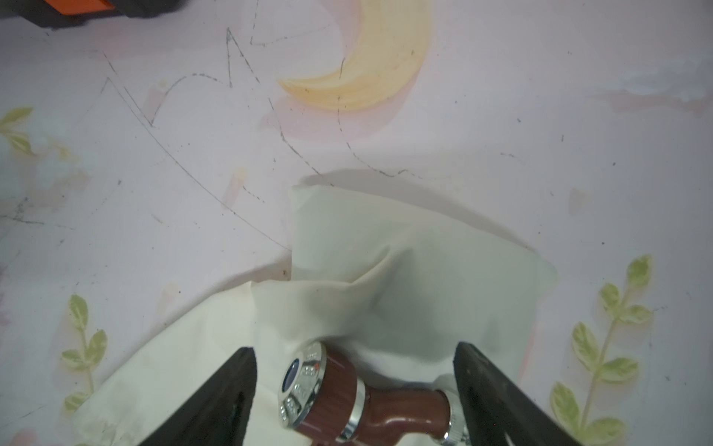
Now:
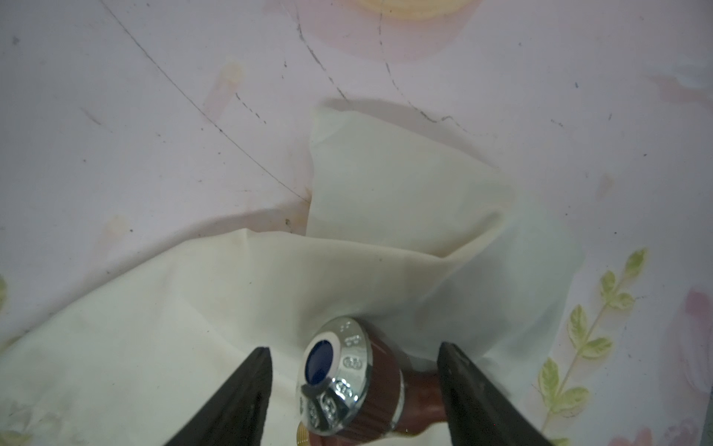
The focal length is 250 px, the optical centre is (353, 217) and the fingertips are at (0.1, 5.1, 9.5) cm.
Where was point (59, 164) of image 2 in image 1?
[137, 252]
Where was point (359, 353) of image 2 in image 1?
[314, 365]
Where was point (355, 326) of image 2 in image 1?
[317, 346]
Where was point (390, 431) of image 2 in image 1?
[350, 433]
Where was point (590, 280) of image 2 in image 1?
[586, 295]
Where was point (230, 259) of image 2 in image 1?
[240, 304]
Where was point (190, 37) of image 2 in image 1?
[213, 156]
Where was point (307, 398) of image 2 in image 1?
[279, 402]
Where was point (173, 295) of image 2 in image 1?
[205, 336]
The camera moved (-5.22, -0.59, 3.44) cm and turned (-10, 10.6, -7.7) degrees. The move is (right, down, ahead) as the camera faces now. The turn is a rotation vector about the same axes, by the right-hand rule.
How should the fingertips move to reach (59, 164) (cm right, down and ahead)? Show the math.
Match in image 1: (137, 252)
Lens distortion: small, but non-square pixels can throw off triangulation
Estimated depth ≈ 12.9 cm
Right of the camera ≈ -15.3 cm
Down from the camera ≈ -2.6 cm
Offset = (right, down, depth) − fingertips = (-15.3, -2.6, 12.9) − (0.1, 5.1, 9.5) = (-15.4, -7.7, 3.4) cm
Is that point where the fingertips would close? no
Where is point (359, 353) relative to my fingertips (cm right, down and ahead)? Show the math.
Match in image 1: (314, 365)
Lens distortion: small
Corrected for the turn = (314, 365) rotated by (10, -10.6, 7.7) degrees = (254, 308)
Shift in x = 254 − 359 = -105 px
Pixels from centre = 254 − 353 = -99 px
Depth = (focal length × move right − pixels from centre × move ahead) / shift = (250 × (-5.22) − (-99) × 3.44) / (-105) = (-1305 − (-340.56)) / (-105) = -964.44 / (-105) = 9.2 cm
Right of the camera ≈ 0.2 cm
Down from the camera ≈ 4.6 cm
Offset = (right, down, depth) − fingertips = (0.2, 4.6, 9.2) − (0.1, 5.1, 9.5) = (0.1, -0.5, -0.3) cm
Is that point where the fingertips would close? yes
